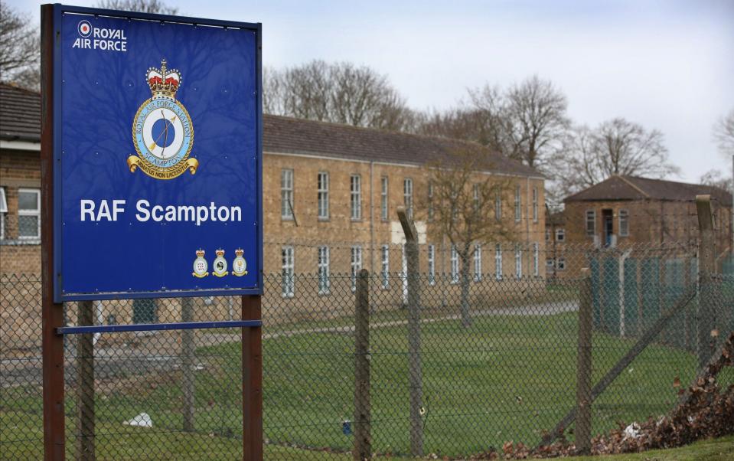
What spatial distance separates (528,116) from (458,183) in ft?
143

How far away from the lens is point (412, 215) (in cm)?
3544

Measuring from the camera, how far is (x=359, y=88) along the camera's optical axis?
218 feet

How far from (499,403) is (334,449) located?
3.45 m

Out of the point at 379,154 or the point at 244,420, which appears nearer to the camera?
the point at 244,420

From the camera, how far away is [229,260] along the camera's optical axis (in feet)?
21.7

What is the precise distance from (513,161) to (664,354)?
1293 inches

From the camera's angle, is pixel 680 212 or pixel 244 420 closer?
pixel 244 420

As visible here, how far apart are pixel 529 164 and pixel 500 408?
62542 millimetres

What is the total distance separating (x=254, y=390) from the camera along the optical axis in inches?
269

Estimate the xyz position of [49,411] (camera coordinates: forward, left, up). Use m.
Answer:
(6.23, 2.12, -1.21)

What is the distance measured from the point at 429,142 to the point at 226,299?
72.8 ft

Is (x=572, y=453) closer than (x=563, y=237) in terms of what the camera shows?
Yes

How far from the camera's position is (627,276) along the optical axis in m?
25.0

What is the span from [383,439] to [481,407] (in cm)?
212

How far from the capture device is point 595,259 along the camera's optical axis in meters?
23.9

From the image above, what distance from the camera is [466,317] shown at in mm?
10070

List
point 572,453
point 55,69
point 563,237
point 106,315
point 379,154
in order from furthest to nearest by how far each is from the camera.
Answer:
point 563,237 > point 379,154 > point 106,315 > point 572,453 > point 55,69

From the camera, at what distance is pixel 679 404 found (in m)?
9.23

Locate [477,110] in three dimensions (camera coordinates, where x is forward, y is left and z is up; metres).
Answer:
(75.75, -8.94, 9.71)

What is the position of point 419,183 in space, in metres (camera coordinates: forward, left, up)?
(37.75, -2.10, 1.90)

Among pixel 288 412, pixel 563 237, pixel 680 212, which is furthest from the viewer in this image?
pixel 563 237

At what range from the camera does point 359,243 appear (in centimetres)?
3459
